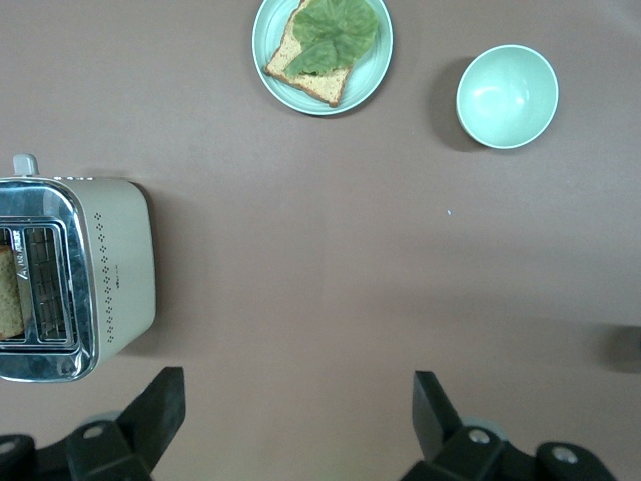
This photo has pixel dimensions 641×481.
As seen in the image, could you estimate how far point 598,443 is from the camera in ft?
2.122

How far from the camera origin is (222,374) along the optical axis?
656mm

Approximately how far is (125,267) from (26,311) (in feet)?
0.397

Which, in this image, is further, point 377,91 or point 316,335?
point 316,335

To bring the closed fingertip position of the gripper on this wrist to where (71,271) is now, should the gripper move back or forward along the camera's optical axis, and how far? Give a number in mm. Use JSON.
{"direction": "forward", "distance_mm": 291}

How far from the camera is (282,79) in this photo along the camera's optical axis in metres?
0.559

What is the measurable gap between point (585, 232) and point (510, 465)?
0.615m

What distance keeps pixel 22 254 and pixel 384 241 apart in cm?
47.7

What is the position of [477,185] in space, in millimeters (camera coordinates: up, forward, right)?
(90, 591, 235)

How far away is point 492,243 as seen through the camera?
60.3 cm

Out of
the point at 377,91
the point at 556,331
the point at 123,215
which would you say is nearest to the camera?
the point at 123,215

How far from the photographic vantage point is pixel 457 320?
0.624 metres

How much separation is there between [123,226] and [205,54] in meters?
0.282

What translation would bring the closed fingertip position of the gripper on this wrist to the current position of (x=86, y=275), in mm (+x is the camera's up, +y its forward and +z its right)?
(27, 291, -270)

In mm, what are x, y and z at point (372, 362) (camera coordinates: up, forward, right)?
(-194, 641, 80)

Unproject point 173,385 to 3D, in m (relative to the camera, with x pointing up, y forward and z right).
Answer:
(-0.051, 0.141, -0.055)

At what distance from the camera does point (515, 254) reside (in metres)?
0.604

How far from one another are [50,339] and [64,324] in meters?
0.026

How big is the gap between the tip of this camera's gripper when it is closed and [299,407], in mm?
540

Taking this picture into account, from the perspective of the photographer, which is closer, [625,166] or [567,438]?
[625,166]

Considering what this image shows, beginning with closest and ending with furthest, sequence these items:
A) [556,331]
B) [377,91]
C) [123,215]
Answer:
[123,215] < [377,91] < [556,331]

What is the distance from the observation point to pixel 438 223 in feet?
1.977

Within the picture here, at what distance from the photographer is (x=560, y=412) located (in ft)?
2.104

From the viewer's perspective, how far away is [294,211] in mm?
609

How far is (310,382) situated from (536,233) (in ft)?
1.421

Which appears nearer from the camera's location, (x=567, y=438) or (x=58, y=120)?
(x=58, y=120)

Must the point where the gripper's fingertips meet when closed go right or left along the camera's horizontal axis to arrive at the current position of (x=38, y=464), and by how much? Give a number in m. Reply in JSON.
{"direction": "left", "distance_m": 0.064}
